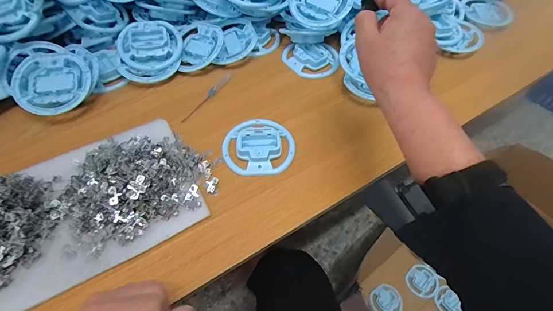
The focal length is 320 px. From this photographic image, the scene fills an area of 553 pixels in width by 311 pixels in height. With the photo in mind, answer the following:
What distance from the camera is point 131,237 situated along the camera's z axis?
0.385 metres

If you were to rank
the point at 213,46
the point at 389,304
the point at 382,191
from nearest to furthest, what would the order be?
the point at 382,191 < the point at 213,46 < the point at 389,304

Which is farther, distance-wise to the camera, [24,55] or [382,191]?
[24,55]

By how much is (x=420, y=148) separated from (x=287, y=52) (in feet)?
1.273

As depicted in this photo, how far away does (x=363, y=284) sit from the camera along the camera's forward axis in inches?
43.12

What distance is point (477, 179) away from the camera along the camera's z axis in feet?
0.824

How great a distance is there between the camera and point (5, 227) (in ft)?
1.205

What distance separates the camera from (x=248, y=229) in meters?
0.404

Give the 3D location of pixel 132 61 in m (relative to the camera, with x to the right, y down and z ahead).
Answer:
(-0.246, -0.160, 0.549)

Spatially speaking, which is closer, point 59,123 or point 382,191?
point 382,191

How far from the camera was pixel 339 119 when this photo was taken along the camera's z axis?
512 millimetres

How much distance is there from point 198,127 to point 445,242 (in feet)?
1.220

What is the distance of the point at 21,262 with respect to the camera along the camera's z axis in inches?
14.40

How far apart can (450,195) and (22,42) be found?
2.118ft

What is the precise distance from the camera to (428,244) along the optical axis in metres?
0.259

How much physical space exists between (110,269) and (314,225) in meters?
0.897

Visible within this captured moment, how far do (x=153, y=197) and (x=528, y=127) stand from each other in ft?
6.104

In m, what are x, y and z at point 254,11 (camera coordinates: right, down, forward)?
(-0.040, -0.266, 0.592)

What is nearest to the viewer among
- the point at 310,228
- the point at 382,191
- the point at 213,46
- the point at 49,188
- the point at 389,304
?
the point at 382,191

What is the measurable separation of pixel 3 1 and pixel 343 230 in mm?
1099

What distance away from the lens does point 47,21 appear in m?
0.520

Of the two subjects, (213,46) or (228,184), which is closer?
(228,184)

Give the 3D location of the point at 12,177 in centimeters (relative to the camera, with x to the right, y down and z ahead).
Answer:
(-35.1, 2.9, 42.7)
